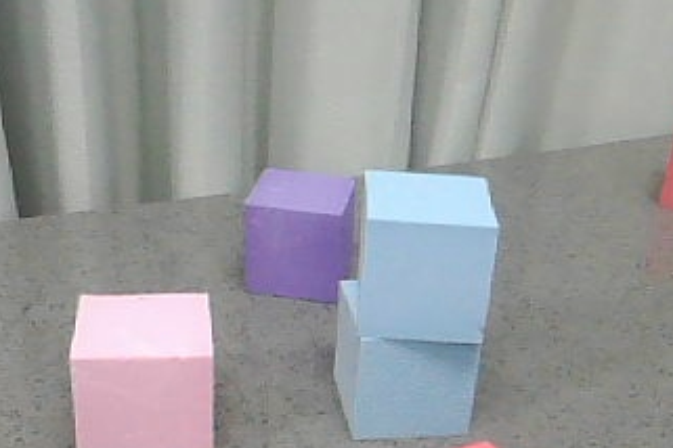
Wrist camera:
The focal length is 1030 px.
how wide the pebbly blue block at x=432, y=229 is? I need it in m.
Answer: 0.059 m
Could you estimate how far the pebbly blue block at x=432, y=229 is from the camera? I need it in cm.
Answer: 44.9 cm
